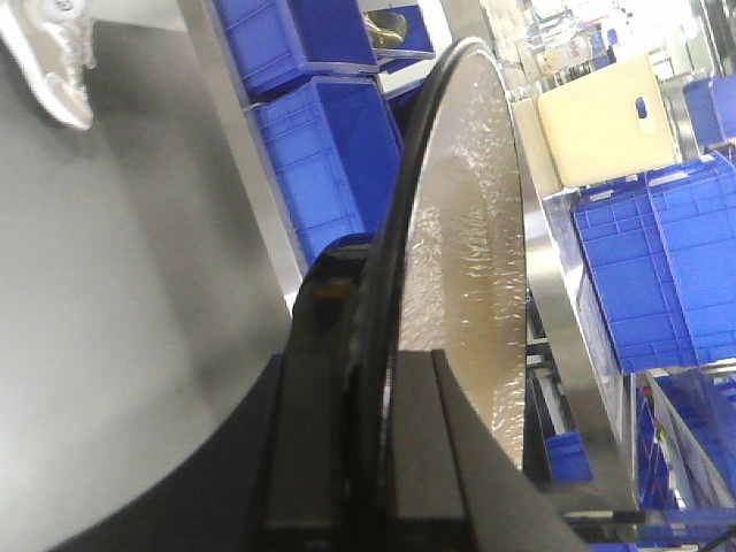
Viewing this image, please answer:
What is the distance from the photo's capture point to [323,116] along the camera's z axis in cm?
116.1

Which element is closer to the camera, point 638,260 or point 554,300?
point 554,300

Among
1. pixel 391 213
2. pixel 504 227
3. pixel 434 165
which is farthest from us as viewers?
pixel 504 227

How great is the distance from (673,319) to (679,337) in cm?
5.9

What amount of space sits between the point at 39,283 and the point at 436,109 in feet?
3.328

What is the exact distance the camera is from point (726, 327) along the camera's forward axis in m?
1.599

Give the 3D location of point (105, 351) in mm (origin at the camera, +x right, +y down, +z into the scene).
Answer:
(-450, 180, 1037)

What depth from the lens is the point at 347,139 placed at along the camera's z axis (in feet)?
4.175

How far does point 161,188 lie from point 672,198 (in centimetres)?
133.9

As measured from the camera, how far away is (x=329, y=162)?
1.149 meters

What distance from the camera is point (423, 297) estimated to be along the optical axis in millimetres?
201

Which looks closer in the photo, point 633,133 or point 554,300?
point 554,300

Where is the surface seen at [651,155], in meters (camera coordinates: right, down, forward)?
(0.817, -0.265, 1.574)

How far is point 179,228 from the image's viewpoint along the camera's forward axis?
1.248 meters

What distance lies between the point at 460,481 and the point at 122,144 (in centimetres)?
123.7

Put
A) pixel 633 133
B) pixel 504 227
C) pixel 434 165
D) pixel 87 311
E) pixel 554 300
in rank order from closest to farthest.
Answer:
pixel 434 165, pixel 504 227, pixel 87 311, pixel 554 300, pixel 633 133

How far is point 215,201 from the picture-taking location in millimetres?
1360

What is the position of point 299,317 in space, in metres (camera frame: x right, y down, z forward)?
(-0.014, 0.017, 0.145)

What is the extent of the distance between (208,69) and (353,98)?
1.054 feet

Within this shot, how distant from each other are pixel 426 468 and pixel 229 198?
1354 mm

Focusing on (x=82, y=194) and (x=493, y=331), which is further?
(x=82, y=194)

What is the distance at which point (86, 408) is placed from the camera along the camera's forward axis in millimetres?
984

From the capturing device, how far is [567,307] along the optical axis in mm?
1288
